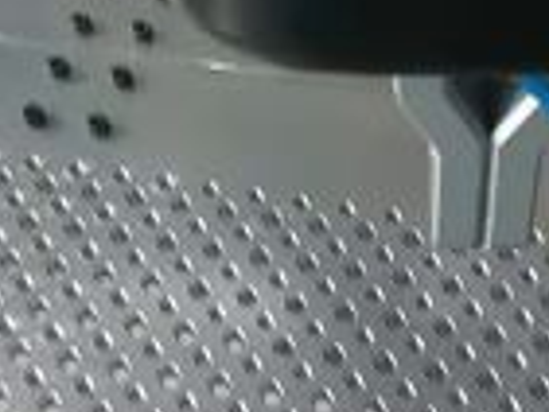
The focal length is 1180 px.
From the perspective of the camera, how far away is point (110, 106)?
1.786 ft

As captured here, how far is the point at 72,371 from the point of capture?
1.528 feet

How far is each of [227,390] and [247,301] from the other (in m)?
0.040

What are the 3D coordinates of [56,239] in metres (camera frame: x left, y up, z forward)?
(0.090, -0.013, 0.503)

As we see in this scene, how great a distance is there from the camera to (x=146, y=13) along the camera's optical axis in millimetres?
578

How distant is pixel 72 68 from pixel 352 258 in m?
0.170

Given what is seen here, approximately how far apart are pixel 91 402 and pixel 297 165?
0.134 metres

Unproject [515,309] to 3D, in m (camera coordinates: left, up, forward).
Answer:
(-0.095, -0.041, 0.463)

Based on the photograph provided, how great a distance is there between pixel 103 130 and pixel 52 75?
0.044m

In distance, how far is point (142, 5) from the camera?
582 millimetres

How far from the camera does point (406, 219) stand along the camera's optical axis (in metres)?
0.493

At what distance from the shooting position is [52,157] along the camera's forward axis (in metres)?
0.530

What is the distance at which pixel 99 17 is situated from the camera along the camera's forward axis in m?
0.579

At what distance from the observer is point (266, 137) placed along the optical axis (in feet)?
1.724

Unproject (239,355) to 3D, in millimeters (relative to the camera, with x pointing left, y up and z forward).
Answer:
(13, -58, 462)

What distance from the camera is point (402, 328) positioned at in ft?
1.518
